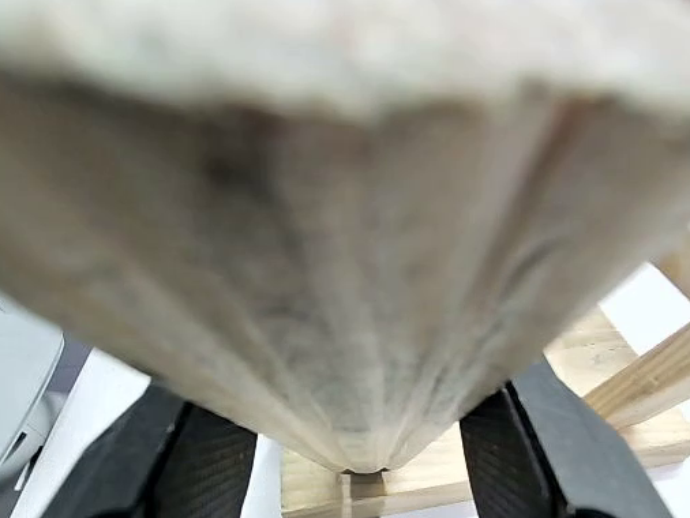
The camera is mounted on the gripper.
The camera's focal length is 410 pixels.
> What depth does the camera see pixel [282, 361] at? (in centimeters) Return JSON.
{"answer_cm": 5}
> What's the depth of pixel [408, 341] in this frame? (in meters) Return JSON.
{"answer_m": 0.05}
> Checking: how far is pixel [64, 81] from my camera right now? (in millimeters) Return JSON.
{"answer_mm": 30}
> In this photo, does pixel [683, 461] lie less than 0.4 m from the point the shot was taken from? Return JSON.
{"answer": true}
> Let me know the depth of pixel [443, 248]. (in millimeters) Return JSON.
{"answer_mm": 40}
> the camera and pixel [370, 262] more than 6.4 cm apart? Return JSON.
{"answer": false}
